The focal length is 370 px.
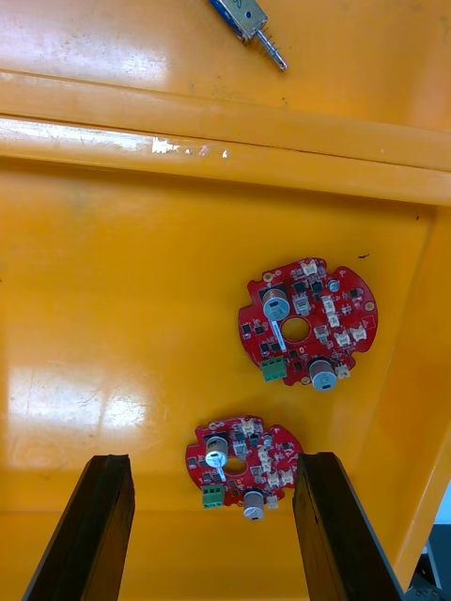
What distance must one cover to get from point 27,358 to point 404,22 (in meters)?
0.30

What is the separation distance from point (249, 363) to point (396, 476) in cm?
13.2

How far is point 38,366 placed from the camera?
0.25 metres

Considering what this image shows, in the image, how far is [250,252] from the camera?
23.5 centimetres

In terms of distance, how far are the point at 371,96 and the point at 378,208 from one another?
0.07 metres

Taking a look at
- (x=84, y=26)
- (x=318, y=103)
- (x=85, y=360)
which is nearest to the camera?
(x=84, y=26)

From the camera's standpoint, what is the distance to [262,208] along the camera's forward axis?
226 millimetres

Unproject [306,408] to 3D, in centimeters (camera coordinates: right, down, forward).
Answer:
(6.9, 9.0, 28.1)

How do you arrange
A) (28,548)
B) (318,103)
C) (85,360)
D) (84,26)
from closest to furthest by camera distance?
(84,26), (318,103), (85,360), (28,548)

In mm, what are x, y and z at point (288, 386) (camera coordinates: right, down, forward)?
(53, 70, 273)

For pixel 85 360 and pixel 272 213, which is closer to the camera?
pixel 272 213

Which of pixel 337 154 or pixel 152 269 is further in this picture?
pixel 152 269

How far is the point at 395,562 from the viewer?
0.840ft

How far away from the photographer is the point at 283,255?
0.24 meters

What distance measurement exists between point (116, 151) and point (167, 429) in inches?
8.08

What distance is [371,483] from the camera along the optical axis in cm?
28.7

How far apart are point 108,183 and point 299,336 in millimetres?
157

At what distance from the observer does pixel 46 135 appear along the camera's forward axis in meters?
0.15

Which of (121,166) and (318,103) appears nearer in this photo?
(121,166)

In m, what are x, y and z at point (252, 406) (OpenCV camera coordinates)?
(0.027, 0.086, 0.276)

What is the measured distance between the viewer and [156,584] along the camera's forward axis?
26.4 cm

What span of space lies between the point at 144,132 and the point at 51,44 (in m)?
0.10

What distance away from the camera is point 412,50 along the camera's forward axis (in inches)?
8.03
